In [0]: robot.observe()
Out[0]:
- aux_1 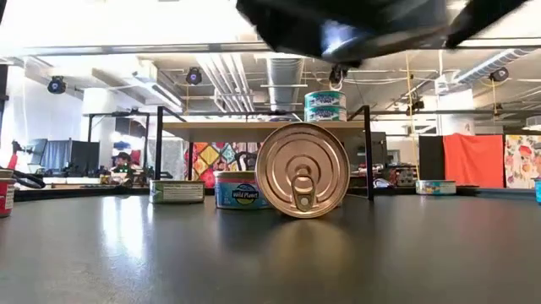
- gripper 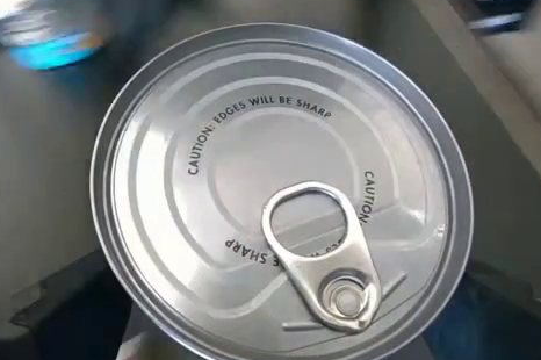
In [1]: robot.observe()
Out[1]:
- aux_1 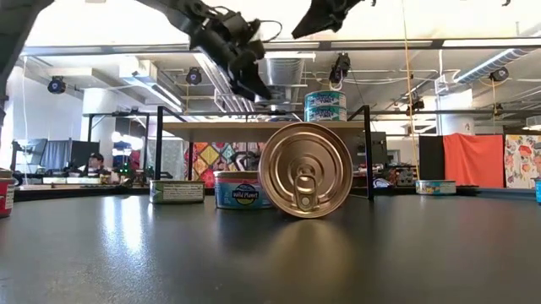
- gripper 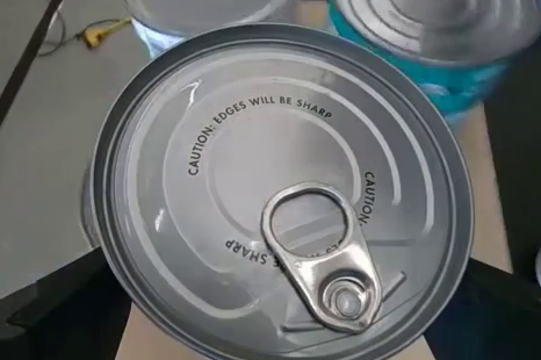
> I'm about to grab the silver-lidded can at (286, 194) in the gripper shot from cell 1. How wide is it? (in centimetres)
8.3 cm.
